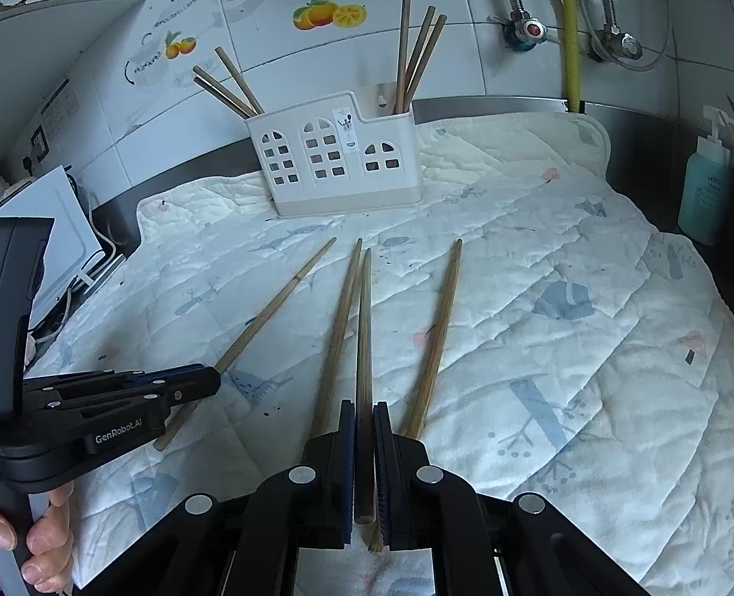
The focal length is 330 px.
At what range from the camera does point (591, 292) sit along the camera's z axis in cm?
19.1

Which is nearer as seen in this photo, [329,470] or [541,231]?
[329,470]

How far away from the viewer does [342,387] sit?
0.176 meters

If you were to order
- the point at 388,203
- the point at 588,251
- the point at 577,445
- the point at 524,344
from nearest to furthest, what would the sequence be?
1. the point at 577,445
2. the point at 524,344
3. the point at 588,251
4. the point at 388,203

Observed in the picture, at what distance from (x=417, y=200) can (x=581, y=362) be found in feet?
0.868

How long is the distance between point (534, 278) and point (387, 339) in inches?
4.57

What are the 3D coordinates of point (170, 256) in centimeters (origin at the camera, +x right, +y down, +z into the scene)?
(-28.0, -6.5, 41.7)

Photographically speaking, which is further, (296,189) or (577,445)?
(296,189)

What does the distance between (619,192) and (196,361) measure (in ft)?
1.793

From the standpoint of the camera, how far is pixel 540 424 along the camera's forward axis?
131 millimetres

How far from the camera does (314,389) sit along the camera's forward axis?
0.586ft

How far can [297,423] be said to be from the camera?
162 mm

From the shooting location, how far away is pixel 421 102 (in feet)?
1.250

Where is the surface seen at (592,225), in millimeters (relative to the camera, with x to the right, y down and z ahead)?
(218, -76, 265)

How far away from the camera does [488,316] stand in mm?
199

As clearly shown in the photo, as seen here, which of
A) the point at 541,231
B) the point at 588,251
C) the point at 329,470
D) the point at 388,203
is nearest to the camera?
the point at 329,470

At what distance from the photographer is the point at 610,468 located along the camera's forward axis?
0.334ft

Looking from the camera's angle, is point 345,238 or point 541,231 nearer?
point 541,231

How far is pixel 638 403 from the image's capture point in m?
0.121

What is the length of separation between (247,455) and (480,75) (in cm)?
47.5

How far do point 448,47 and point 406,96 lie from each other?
0.468 ft

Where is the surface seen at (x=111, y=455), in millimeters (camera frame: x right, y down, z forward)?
(-99, 59, 89)

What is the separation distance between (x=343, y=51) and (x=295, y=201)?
226mm
